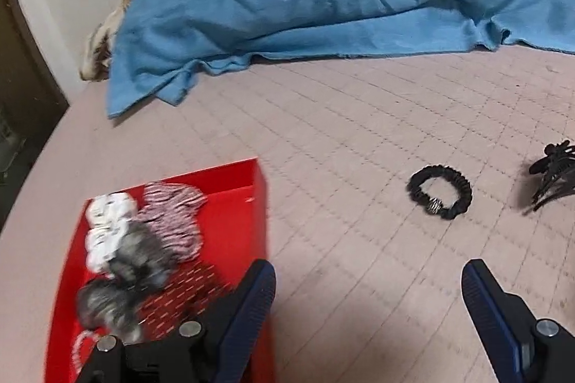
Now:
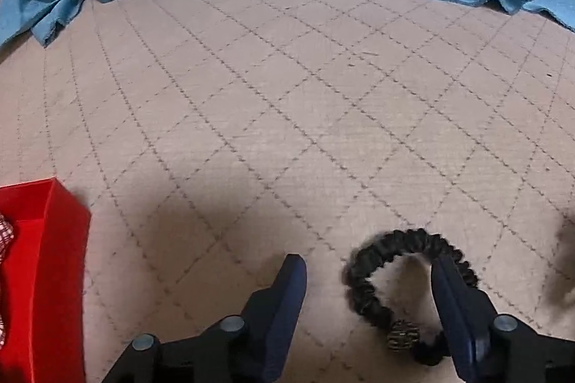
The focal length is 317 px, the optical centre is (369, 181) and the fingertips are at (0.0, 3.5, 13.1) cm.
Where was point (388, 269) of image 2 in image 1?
[427, 184]
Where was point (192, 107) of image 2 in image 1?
[318, 130]
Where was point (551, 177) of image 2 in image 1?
[514, 140]
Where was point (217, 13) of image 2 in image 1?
[311, 80]
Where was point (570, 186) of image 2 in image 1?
[528, 143]
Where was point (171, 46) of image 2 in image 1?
[289, 101]
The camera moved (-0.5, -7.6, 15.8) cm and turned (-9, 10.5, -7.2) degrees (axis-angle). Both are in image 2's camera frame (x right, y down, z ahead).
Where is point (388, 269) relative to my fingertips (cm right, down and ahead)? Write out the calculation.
Match in image 1: (427, 184)
Lens distortion: small
Without the rotation = (427, 184) rotated by (9, -10.5, 7.2) degrees = (371, 138)
Disparity in y = 138 − 269 = -131 px
Pixels from centre = 138 − 181 = -43 px
Depth = (focal length × move down − pixels from centre × move ahead) / disparity = (317 × (-7.6) − (-43) × 15.8) / (-131) = (-2409.2 − (-679.4)) / (-131) = -1729.8 / (-131) = 13.2 cm
Right of the camera = (x − centre x) × depth / focal length = (388 − 369) × 13.2 / 317 = 0.8 cm
Down from the camera = (y − centre y) × depth / focal length = (269 − 181) × 13.2 / 317 = 3.7 cm
Offset = (right, down, depth) − fingertips = (0.8, 3.7, 13.2) − (0.0, 3.5, 13.1) = (0.8, 0.2, 0.1) cm
Between the fingers? yes
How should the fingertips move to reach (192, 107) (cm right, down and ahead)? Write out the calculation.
Match in image 1: (318, 130)
Lens distortion: too large to triangulate
Depth by eye ≈ 15.7 cm
Right of the camera ≈ -10.1 cm
Down from the camera ≈ -4.2 cm
Offset = (right, down, depth) − fingertips = (-10.1, -4.2, 15.7) − (0.0, 3.5, 13.1) = (-10.1, -7.7, 2.6) cm
Between the fingers? no
